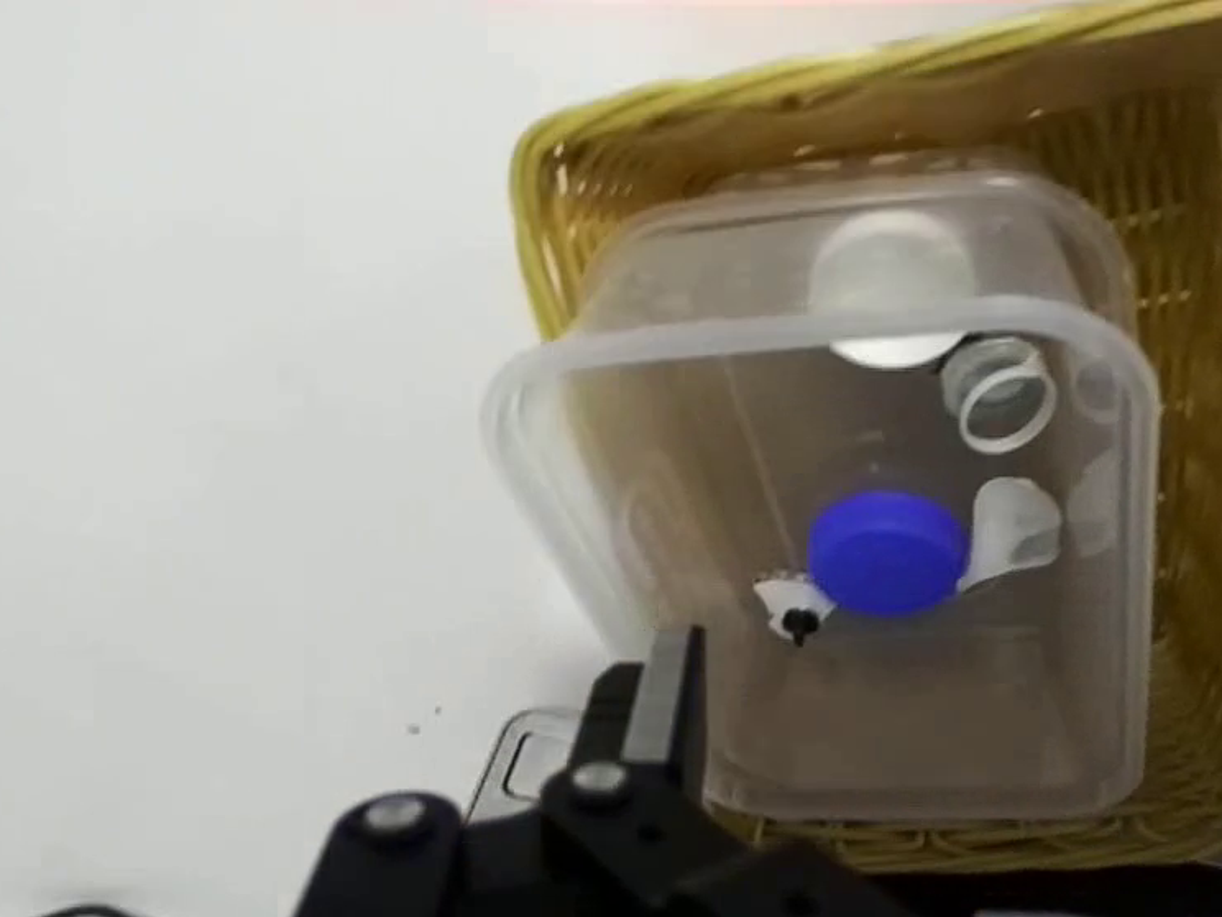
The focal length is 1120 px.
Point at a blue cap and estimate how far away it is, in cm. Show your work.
Pixel: (889, 539)
Opposite edges: (810, 553), (966, 553)
Size in the image = 966 - 810 = 156 px
Real size: about 3.9 cm
Distance = focal length * real size / size in the image = 1120 * 3.9 / 156 = 28.0 cm
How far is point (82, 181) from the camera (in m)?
0.306
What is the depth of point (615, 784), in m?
0.122
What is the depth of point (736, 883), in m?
0.099
